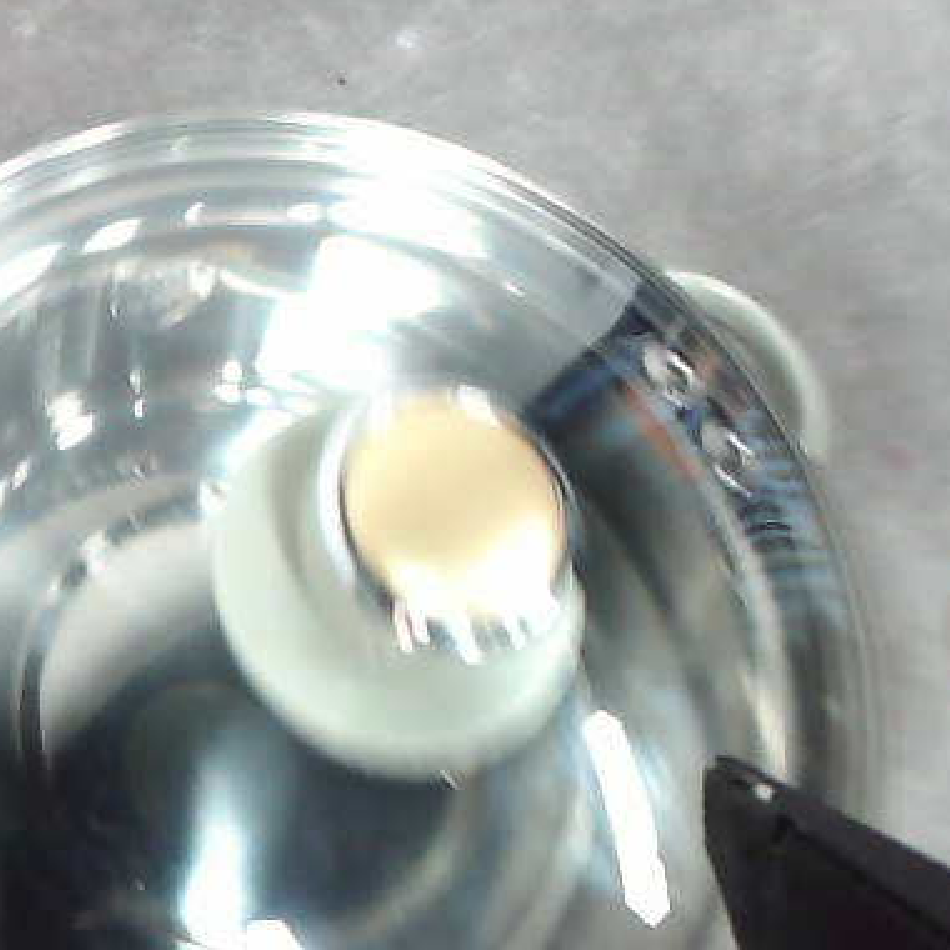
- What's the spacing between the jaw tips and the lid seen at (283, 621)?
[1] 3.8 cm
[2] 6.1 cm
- 2
